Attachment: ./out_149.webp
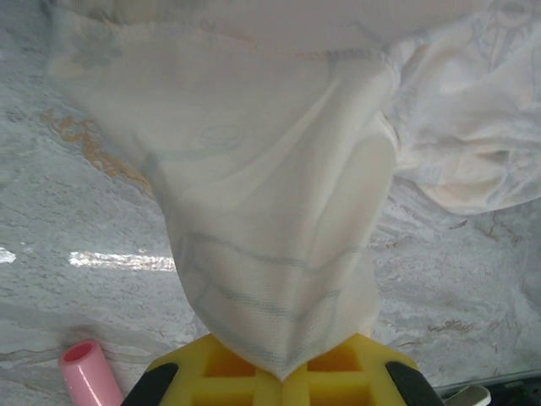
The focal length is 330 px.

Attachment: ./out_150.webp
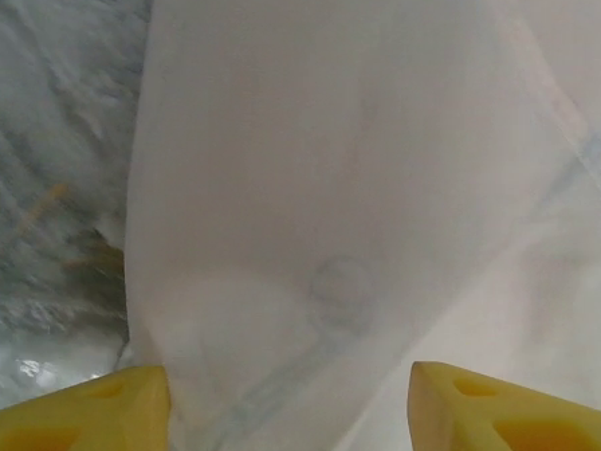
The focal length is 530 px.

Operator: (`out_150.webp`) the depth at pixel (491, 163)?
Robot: 11.3 centimetres.
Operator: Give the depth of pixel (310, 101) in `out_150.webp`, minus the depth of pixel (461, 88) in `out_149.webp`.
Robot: -14.3 centimetres.
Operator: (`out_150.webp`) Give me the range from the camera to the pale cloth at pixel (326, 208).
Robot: 10.7 centimetres.
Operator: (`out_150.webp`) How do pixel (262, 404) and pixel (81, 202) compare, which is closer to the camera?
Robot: Pixel (81, 202).
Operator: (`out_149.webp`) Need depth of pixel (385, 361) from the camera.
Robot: 6.2 centimetres.
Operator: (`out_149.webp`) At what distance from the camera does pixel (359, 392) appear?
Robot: 5.8 centimetres.
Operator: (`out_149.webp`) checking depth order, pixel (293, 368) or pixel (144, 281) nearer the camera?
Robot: Pixel (293, 368).
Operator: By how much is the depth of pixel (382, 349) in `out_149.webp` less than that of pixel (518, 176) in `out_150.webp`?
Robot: 4.9 centimetres.
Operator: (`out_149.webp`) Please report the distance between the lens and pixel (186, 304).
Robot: 22.1 centimetres.
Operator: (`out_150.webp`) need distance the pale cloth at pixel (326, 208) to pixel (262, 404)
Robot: 4.5 centimetres.
